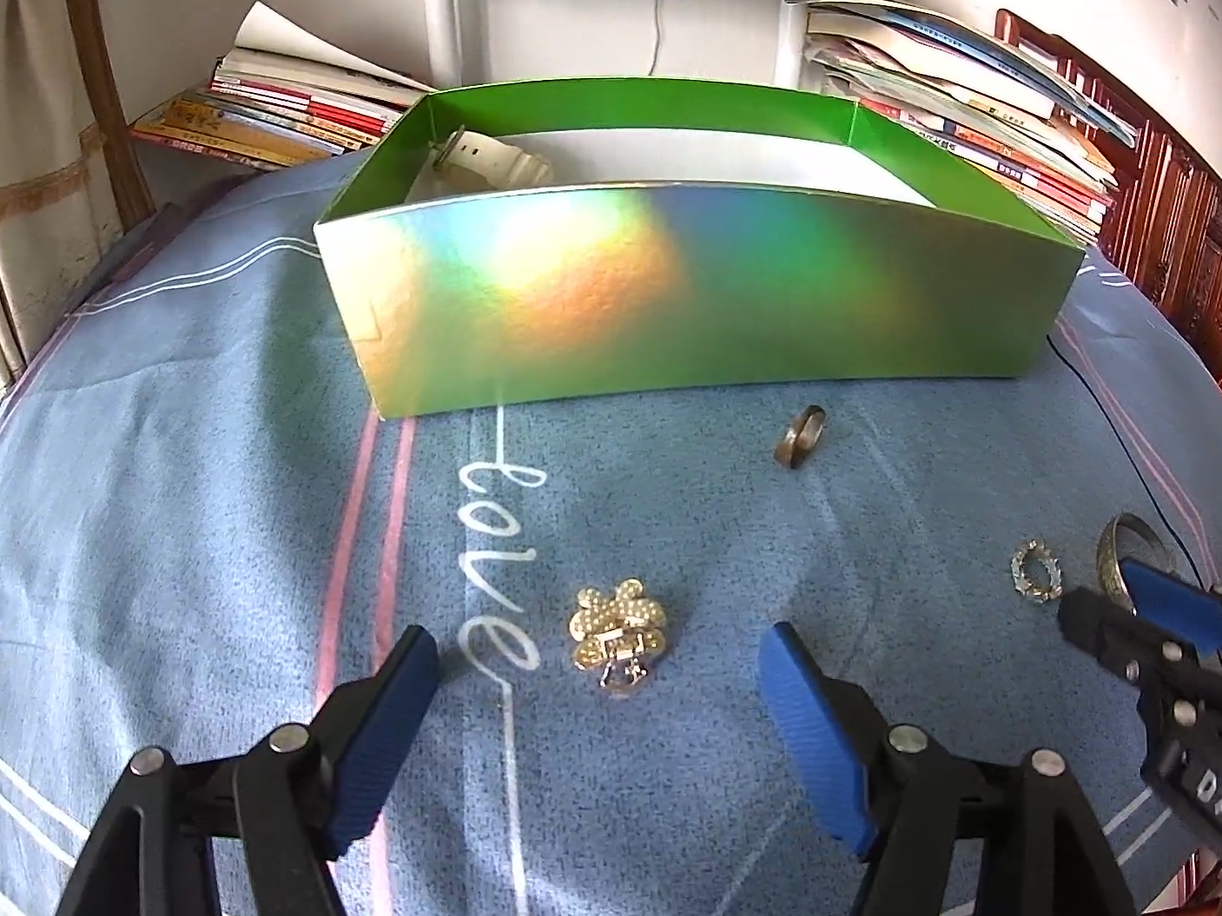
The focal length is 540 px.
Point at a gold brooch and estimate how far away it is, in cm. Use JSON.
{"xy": [617, 634], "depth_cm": 11.4}
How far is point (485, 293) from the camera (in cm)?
13.3
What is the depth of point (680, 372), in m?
0.167
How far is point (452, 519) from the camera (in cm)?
14.5
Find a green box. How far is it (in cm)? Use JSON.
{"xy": [472, 301], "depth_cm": 13.5}
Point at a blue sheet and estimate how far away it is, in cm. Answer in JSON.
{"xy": [188, 532], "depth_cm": 14.1}
